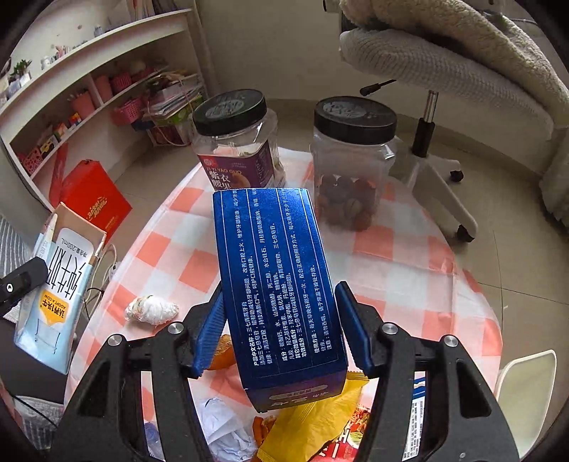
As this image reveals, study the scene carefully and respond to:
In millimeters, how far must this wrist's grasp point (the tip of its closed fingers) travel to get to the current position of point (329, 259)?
159

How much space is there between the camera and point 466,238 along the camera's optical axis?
51.3cm

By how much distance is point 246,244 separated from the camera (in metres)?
0.113

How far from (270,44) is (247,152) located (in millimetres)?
965

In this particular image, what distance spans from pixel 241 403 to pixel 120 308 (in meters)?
0.237

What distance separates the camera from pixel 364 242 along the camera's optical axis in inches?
11.23

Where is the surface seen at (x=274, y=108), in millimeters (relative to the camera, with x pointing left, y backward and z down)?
(53, -1079, -689)

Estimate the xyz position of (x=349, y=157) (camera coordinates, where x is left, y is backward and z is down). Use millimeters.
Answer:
(-68, -213, -79)

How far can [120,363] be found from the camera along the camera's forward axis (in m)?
0.049

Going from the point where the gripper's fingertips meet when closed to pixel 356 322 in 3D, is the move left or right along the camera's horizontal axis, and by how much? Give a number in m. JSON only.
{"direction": "right", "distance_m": 0.028}

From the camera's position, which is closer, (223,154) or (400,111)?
(223,154)

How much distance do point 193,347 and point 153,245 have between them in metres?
0.326

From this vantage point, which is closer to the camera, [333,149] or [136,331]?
[333,149]

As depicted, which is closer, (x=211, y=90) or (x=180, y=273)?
(x=180, y=273)

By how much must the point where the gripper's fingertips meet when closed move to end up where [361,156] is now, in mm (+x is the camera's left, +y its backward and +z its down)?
(-79, -79, -115)

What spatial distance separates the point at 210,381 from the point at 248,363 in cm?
17.7

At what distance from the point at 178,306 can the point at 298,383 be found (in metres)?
0.234

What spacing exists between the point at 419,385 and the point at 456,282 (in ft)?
0.482

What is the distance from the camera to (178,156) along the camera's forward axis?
39.22 inches

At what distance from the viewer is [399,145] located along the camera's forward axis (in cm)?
65.3

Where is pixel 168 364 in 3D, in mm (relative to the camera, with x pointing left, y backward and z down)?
(38, -55, 43)

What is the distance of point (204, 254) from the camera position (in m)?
0.306

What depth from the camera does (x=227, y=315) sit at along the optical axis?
10.2 centimetres

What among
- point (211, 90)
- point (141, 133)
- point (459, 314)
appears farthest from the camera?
point (141, 133)

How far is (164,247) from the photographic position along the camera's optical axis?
12.72 inches

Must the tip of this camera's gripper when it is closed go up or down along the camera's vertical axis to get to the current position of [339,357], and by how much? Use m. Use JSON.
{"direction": "down", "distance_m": 0.024}

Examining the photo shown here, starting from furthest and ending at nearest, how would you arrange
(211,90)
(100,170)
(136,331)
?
(211,90) → (100,170) → (136,331)
